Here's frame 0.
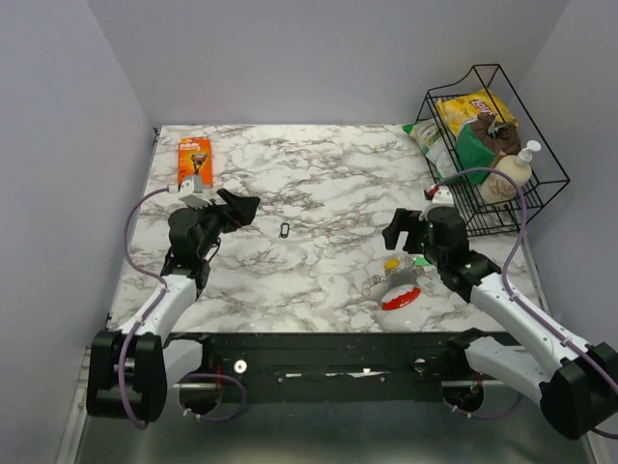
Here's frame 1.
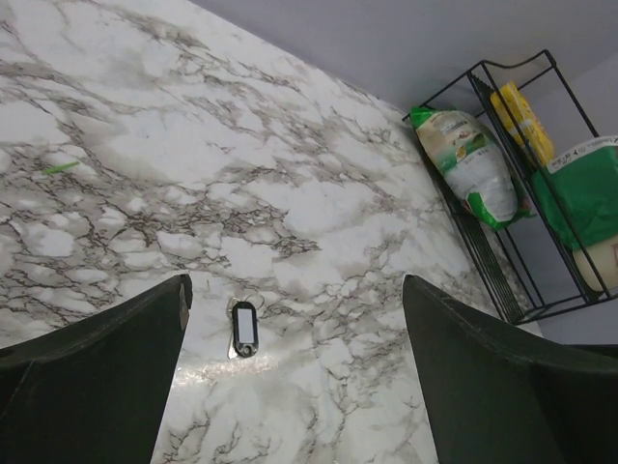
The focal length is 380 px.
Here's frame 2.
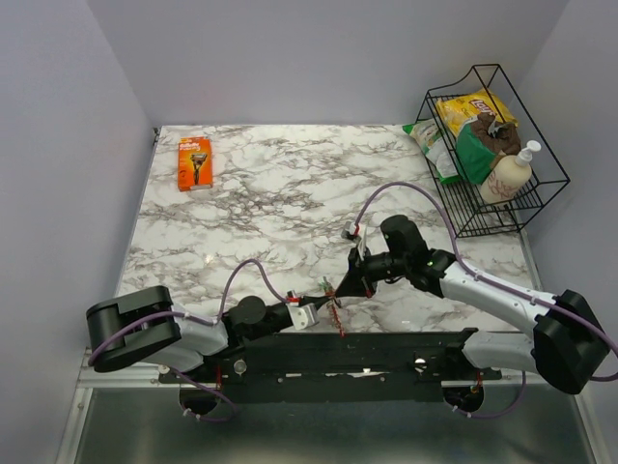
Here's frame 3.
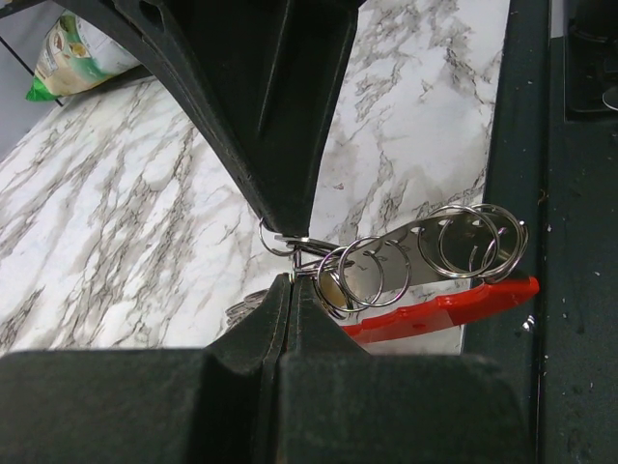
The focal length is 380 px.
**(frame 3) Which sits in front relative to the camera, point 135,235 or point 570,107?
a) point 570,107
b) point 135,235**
a

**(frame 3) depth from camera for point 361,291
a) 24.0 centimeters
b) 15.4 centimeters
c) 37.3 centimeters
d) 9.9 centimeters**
b

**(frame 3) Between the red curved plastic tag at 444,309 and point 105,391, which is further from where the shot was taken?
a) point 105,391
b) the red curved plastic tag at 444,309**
b

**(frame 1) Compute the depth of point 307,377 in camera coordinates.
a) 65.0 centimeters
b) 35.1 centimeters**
b

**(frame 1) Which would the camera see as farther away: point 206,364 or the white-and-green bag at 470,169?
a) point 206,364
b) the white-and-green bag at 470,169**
b

